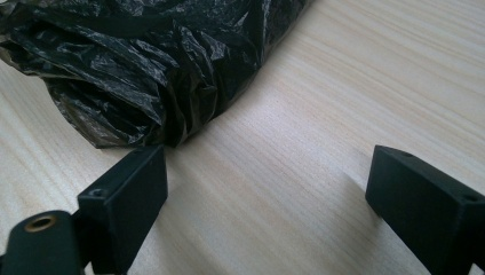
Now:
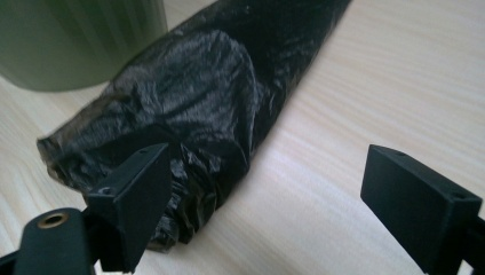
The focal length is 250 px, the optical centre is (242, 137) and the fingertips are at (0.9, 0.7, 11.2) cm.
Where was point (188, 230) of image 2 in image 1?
[177, 124]
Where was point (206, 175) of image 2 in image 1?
[205, 62]
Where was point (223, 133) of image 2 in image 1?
[229, 27]
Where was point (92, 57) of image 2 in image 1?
out of view
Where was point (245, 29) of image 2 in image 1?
out of view
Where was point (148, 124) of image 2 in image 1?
[135, 16]
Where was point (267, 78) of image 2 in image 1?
out of view
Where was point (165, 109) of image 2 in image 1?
[156, 1]
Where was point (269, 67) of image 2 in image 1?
out of view
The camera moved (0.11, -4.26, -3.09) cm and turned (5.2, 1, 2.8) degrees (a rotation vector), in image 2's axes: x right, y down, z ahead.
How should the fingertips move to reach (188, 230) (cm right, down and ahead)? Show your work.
In image 1: (177, 124)
Lens distortion: small
Without the rotation = (177, 124) rotated by (-5.2, -1, -2.8) degrees = (172, 150)
Shift in y = 150 - 230 = -80 px
Pixels from centre = 150 - 137 = 13 px
Depth = (focal length * move down - pixels from centre * move ahead) / shift = (250 * (-4.26) - 13 * (-3.09)) / (-80) = (-1065 - (-40.17)) / (-80) = -1024.83 / (-80) = 12.8 cm
Right of the camera = (x - centre x) * depth / focal length = (188 - 242) * 12.8 / 250 = -2.8 cm
Down from the camera = (y - centre y) * depth / focal length = (230 - 137) * 12.8 / 250 = 4.8 cm
Offset = (right, down, depth) - fingertips = (-2.8, 4.8, 12.8) - (0.9, 0.7, 11.2) = (-3.7, 4.1, 1.6) cm
Between the fingers? no
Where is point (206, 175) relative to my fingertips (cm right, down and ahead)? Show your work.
In image 1: (205, 62)
Lens distortion: small
Without the rotation = (205, 62) rotated by (-5.2, -1, -2.8) degrees = (198, 88)
Shift in y = 88 - 175 = -87 px
Pixels from centre = 88 - 137 = -49 px
Depth = (focal length * move down - pixels from centre * move ahead) / shift = (250 * (-4.26) - (-49) * (-3.09)) / (-87) = (-1065 - 151.41) / (-87) = -1216.41 / (-87) = 14.0 cm
Right of the camera = (x - centre x) * depth / focal length = (206 - 242) * 14.0 / 250 = -2.0 cm
Down from the camera = (y - centre y) * depth / focal length = (175 - 137) * 14.0 / 250 = 2.1 cm
Offset = (right, down, depth) - fingertips = (-2.0, 2.1, 14.0) - (0.9, 0.7, 11.2) = (-2.9, 1.4, 2.8) cm
Between the fingers? no
